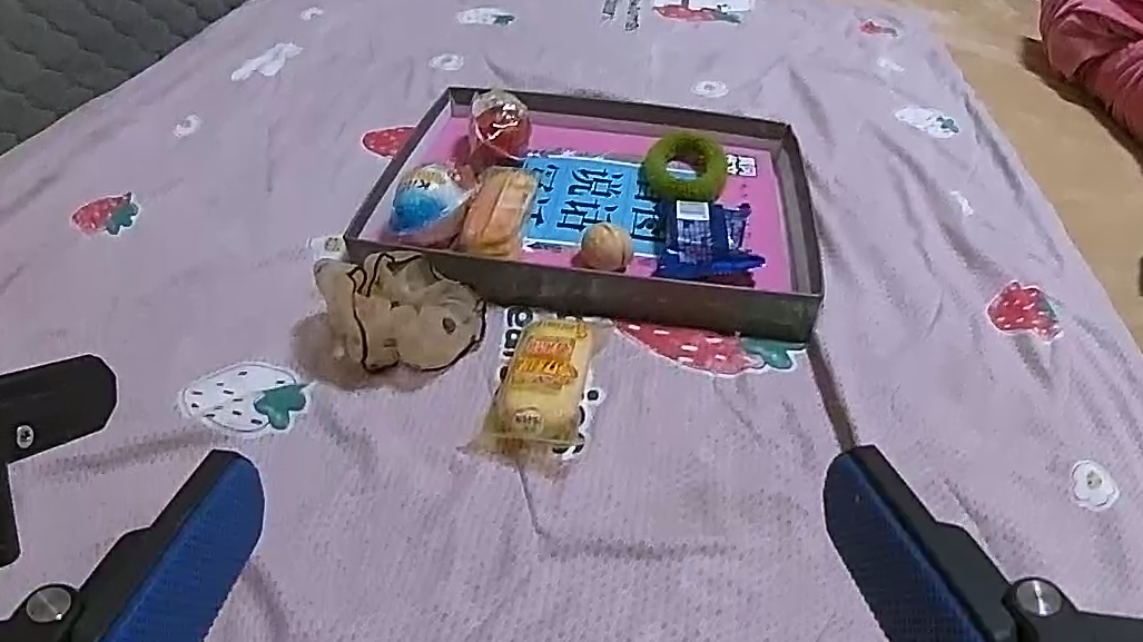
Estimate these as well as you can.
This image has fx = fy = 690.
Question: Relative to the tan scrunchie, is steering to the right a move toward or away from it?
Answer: away from

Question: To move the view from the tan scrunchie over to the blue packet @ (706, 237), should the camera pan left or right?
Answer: right

